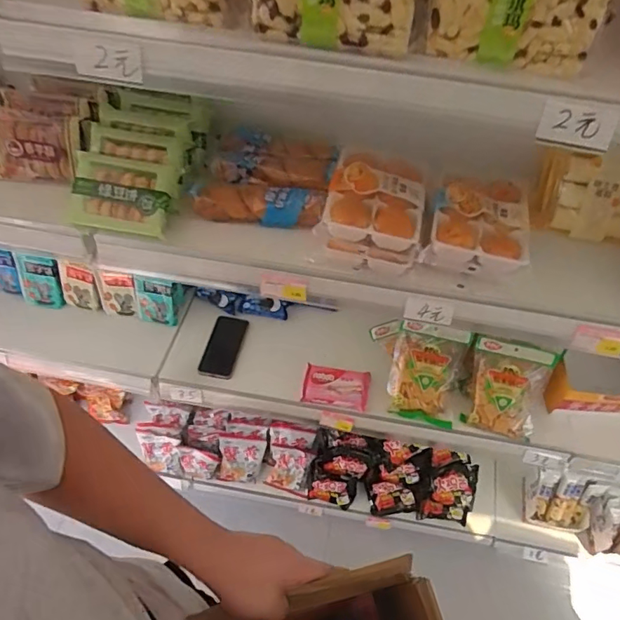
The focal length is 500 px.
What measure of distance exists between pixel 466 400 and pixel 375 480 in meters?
0.49

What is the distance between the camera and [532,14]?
0.49 m

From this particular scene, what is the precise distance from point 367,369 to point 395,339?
0.09 metres

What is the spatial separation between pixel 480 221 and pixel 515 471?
3.676ft

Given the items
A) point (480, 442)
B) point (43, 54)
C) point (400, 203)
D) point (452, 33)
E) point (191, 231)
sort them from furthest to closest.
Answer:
point (480, 442), point (191, 231), point (400, 203), point (43, 54), point (452, 33)

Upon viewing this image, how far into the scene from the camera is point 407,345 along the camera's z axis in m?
1.07

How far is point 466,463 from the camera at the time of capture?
143.4 centimetres

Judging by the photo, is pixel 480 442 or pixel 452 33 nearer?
pixel 452 33

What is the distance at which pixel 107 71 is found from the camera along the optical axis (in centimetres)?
58.5

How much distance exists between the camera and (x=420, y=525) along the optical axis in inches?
56.81

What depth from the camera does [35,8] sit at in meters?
0.58

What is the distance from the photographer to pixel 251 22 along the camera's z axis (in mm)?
561

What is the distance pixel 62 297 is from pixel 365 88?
0.95 meters

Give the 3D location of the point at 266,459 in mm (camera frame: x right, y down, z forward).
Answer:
(-130, 455, 1477)

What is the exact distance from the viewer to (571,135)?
513 mm

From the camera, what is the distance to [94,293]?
47.74 inches

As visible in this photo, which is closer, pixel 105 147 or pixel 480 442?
pixel 105 147

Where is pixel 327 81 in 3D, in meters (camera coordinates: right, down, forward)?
(0.020, -0.229, 0.548)

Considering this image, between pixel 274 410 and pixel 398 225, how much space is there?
1.722 feet

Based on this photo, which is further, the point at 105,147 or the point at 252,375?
the point at 252,375

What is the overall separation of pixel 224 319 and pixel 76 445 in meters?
0.76

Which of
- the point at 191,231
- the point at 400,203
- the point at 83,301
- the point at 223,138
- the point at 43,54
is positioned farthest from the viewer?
the point at 83,301

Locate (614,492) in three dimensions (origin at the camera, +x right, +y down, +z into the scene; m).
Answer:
(0.854, 0.515, 1.324)
